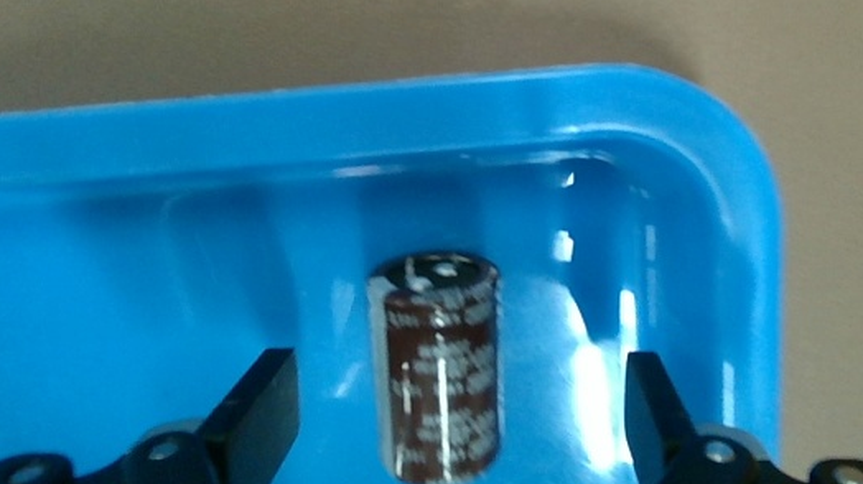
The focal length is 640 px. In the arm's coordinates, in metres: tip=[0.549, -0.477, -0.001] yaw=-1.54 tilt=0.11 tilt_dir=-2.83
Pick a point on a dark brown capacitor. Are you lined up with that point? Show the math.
Dark brown capacitor: pixel (442, 367)
Where the gripper would land: (460, 393)
Gap right in the picture ~ -0.002 m
Gap up in the picture ~ 0.022 m
Picture right, in the arm's axes = (cos(yaw), sin(yaw)) = (cos(-1.54), sin(-1.54)) = (0.031, -1.000)
Picture up, in the arm's axes = (-sin(yaw), cos(yaw)) = (1.000, 0.031)
Move = gap right * picture right + gap up * picture up = -0.002 * (0.031, -1.000) + 0.022 * (1.000, 0.031) = (0.022, 0.003) m
Goal = tip + move = (0.549, -0.477) + (0.022, 0.003) = (0.571, -0.474) m
Length of the move = sqrt(0.022**2 + 0.003**2) = 0.022 m
Lined up (within 0.02 m)? 0.022 >= 0.02, so no
